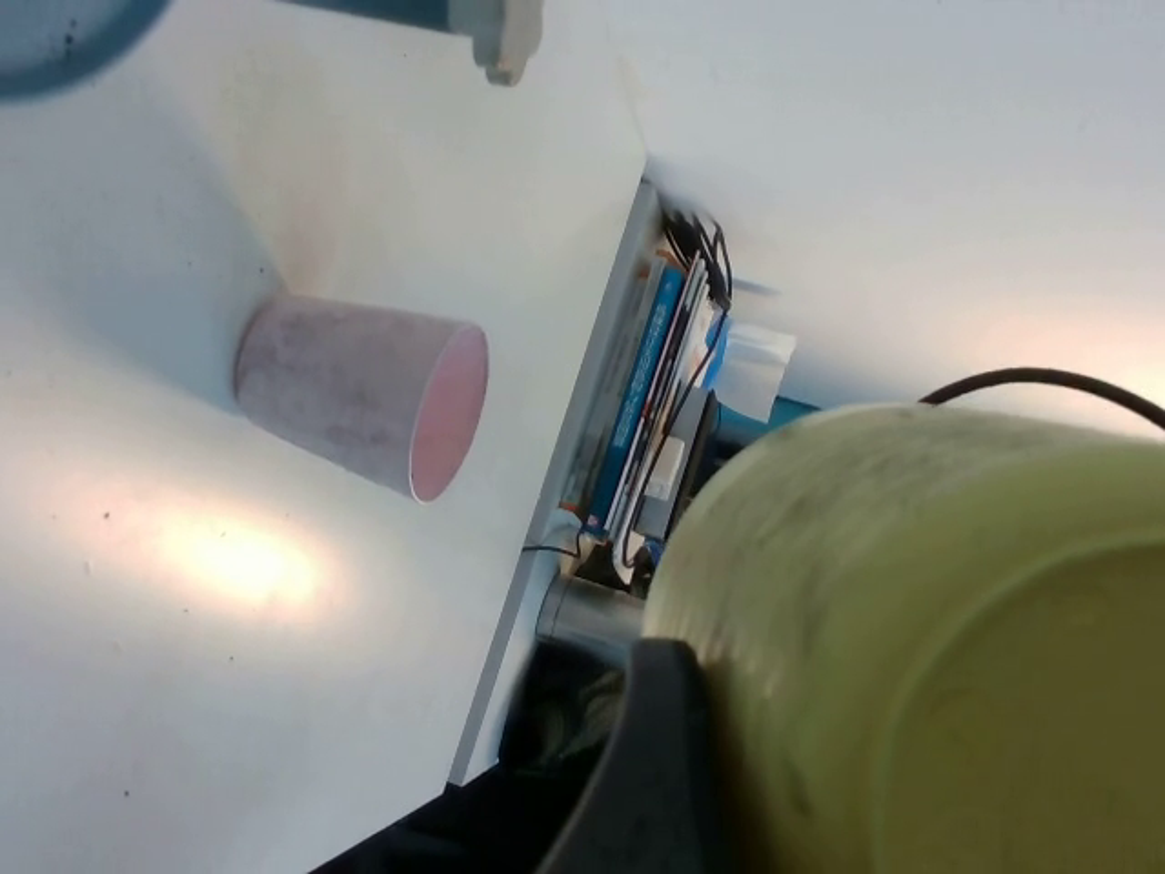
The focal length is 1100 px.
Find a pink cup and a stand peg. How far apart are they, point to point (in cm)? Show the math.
Pink cup: at (363, 394), depth ≈ 42.6 cm
Stand peg: at (492, 28), depth ≈ 24.9 cm
Difference in the image plane ≈ 9.7 cm
Depth difference = 42.6 − 24.9 = 17.7 cm
Distance = √(difference in the image plane² + depth difference²) = √(9.7² + 17.7²) = 20.2 cm
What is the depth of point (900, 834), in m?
0.096
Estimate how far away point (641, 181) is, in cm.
106.1
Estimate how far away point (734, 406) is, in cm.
132.3
